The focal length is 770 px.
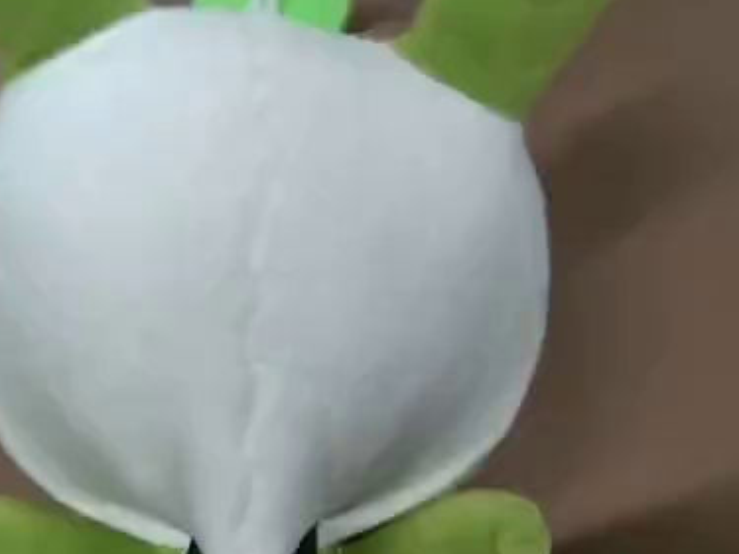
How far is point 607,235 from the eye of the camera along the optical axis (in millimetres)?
229

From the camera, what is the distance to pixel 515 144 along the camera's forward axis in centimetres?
15.3

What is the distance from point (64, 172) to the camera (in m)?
0.129

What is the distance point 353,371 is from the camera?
13.4 cm

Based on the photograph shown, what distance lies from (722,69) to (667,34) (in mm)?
19

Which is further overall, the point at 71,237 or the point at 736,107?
the point at 736,107

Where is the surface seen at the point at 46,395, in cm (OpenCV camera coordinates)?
(-6.0, 2.2, 13.7)

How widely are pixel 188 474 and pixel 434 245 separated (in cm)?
5.9

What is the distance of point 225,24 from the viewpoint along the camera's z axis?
0.134m

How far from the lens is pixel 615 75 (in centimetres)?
22.7

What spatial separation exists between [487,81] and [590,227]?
9.8 cm

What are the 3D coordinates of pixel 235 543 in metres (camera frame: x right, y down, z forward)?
(-0.022, 0.044, 0.125)

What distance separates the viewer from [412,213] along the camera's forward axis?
13.7cm

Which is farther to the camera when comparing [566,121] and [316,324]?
[566,121]

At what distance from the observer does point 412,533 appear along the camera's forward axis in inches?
6.31

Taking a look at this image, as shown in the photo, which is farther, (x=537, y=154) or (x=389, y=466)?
(x=537, y=154)

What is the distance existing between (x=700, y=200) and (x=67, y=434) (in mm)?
184

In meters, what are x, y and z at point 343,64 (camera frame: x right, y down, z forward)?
(-0.005, -0.038, 0.137)

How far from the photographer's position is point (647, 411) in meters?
0.231

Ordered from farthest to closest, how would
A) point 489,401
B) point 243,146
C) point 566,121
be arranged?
1. point 566,121
2. point 489,401
3. point 243,146

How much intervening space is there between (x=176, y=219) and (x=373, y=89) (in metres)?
0.042

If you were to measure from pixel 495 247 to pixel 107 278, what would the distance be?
0.236 feet

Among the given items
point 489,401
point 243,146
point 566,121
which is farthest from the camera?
point 566,121
